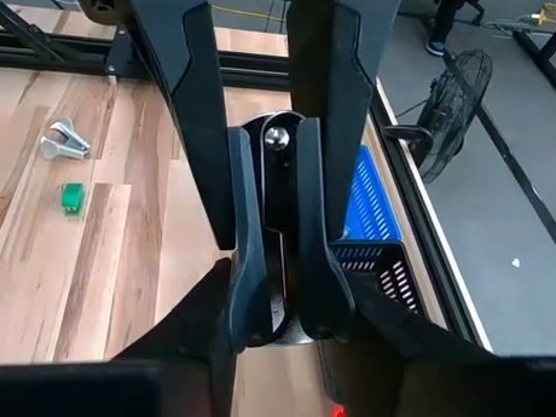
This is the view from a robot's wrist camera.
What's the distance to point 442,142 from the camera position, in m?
1.754 m
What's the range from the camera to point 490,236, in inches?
70.0 in
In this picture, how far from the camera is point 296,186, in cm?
9.1 cm
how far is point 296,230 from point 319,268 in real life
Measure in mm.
11 mm
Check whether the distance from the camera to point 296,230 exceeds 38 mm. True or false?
True
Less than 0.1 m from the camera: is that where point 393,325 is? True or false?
True
